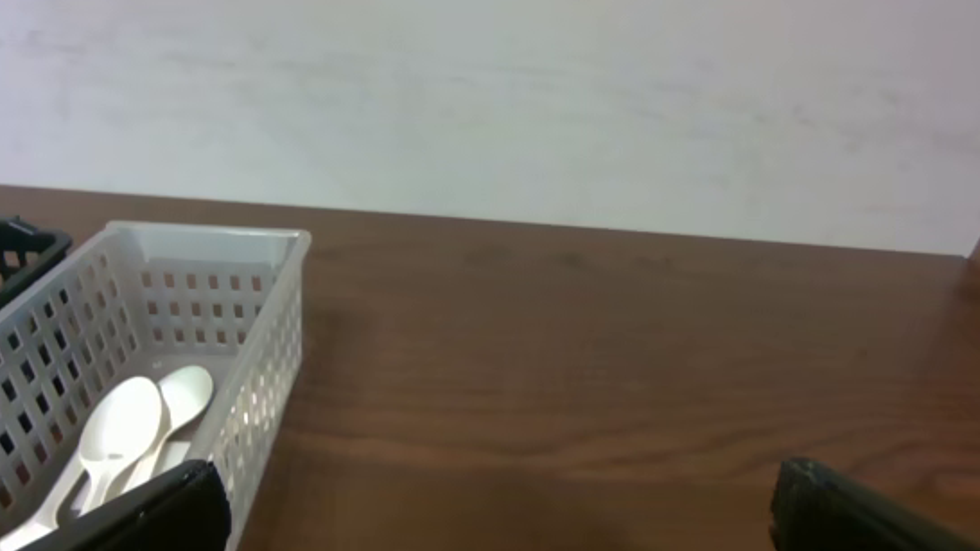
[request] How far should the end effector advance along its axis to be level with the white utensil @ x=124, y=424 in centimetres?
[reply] 18.0
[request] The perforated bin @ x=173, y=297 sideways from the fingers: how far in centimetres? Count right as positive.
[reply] -20.1
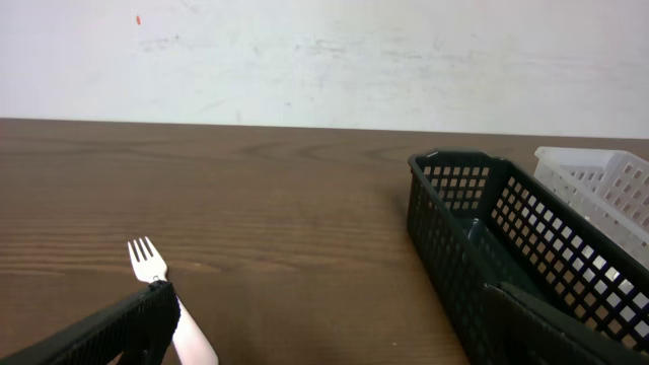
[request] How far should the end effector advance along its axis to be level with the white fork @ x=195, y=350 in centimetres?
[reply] 9.1
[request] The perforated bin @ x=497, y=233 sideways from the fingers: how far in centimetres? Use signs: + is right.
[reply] 19.8
